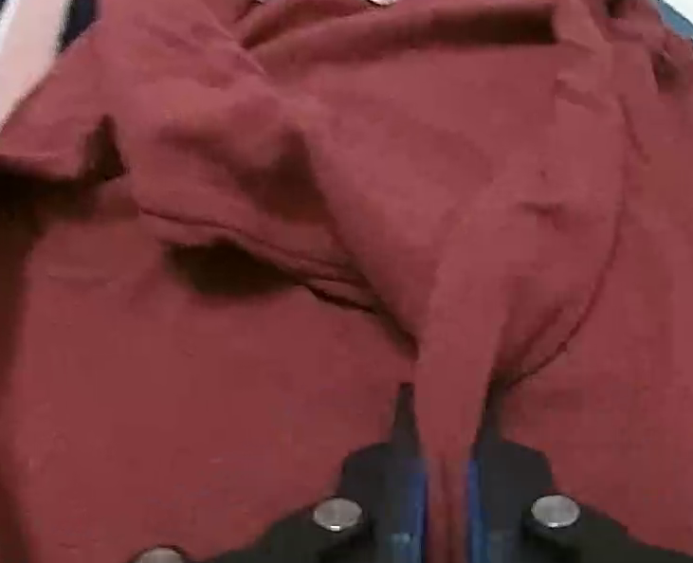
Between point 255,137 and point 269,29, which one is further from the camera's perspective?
point 269,29

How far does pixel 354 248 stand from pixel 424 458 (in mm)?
61

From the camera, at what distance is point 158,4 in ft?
0.575

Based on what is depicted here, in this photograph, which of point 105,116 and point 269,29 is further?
point 269,29

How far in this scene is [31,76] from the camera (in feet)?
0.685

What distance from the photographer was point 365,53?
0.217 meters

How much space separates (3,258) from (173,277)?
0.158 ft

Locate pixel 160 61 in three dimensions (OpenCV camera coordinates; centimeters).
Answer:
(-5.8, -6.4, 16.0)

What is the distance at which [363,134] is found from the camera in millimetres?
187

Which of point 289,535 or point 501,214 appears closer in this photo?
point 289,535

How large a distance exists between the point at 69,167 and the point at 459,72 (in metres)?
0.149

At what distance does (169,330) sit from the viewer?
0.462ft

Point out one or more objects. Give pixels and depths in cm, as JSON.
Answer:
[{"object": "dark red shirt", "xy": [276, 140], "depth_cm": 14.3}]

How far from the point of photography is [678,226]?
153mm

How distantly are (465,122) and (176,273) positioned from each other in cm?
11.2

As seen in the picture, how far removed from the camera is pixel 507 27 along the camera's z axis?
22.8cm

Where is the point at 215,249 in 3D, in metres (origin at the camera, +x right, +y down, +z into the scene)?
(-0.035, -0.008, 0.154)

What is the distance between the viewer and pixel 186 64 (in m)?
0.160
